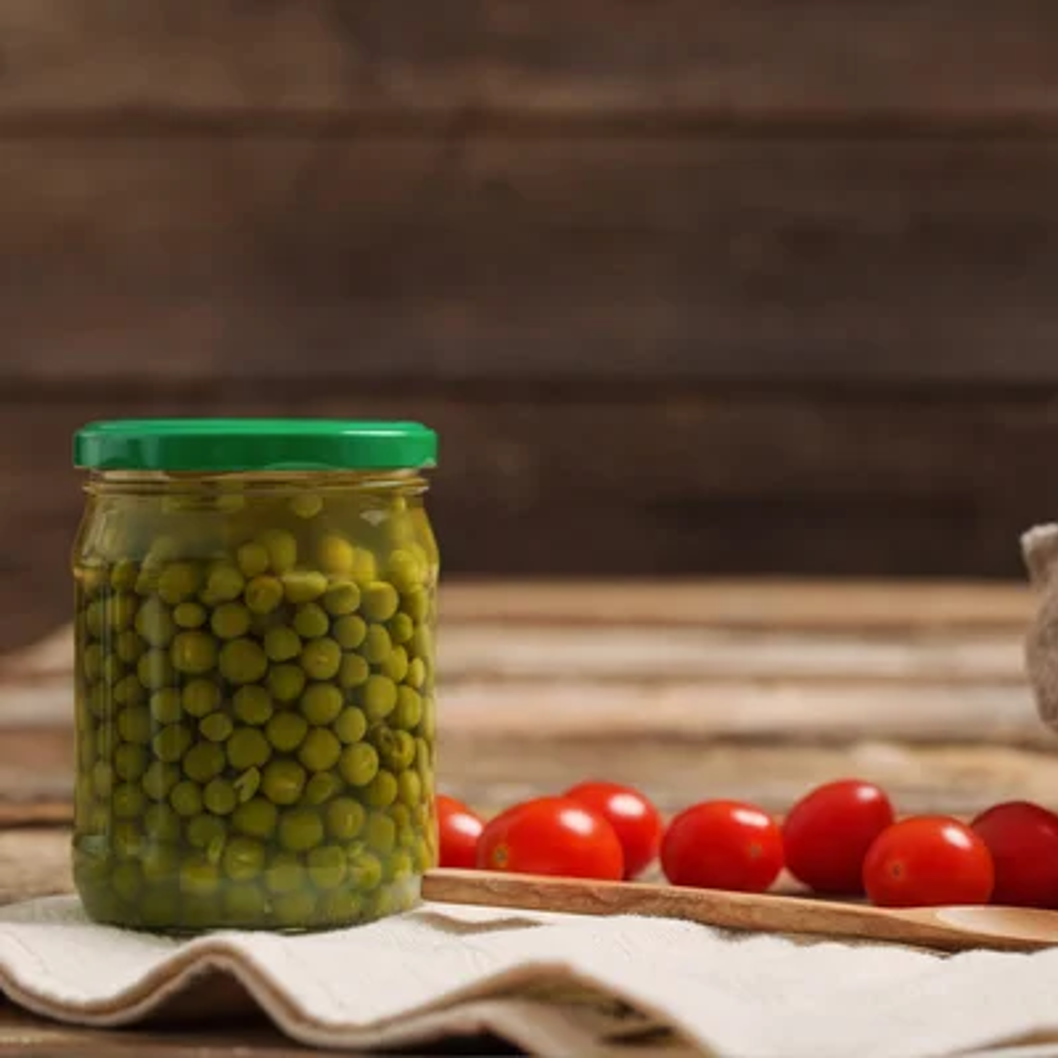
Could you estimate how far the wooden spoon is from the camera?
Answer: Roughly 30.8 inches
Estimate depth: the green plastic lid.
Answer: Roughly 30.0 inches
From the camera, how far is the glass jar of green peas located at x=252, y=673?
Answer: Roughly 30.0 inches
Depth to pixel x=175, y=646, please.
Answer: Roughly 30.2 inches
